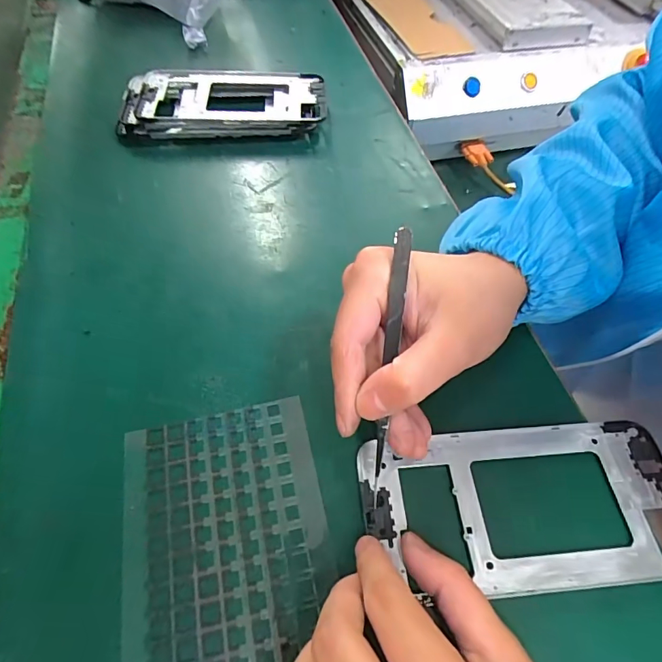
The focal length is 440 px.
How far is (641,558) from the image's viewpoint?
0.672 ft

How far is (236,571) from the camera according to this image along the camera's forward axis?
20.2cm

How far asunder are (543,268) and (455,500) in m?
0.129

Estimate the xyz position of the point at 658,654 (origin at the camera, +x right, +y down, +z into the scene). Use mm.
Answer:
(169, 166, 226)

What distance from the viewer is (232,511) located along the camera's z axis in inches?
8.52

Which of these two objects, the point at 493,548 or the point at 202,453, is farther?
the point at 202,453

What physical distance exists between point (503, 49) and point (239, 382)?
1.796 feet

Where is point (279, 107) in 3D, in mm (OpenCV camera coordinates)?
(-46, -200, 392)

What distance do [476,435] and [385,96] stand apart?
0.336m

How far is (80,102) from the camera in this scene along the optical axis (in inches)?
16.06

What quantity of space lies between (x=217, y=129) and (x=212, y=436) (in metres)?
0.263

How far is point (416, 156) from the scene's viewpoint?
0.377 meters

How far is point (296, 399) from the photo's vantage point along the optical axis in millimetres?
247

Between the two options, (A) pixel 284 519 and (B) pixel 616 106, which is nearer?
(A) pixel 284 519

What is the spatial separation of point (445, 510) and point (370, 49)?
561 mm

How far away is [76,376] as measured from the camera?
0.251 meters

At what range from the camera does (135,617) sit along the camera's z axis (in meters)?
0.190

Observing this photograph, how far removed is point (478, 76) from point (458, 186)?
0.128m

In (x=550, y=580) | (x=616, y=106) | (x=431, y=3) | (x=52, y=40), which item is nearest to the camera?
(x=550, y=580)

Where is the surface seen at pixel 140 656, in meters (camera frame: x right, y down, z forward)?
(-0.079, 0.135, 0.183)

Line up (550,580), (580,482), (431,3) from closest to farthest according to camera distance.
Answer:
1. (550,580)
2. (580,482)
3. (431,3)

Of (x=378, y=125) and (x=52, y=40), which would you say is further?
(x=52, y=40)

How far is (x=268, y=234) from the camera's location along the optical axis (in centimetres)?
32.3
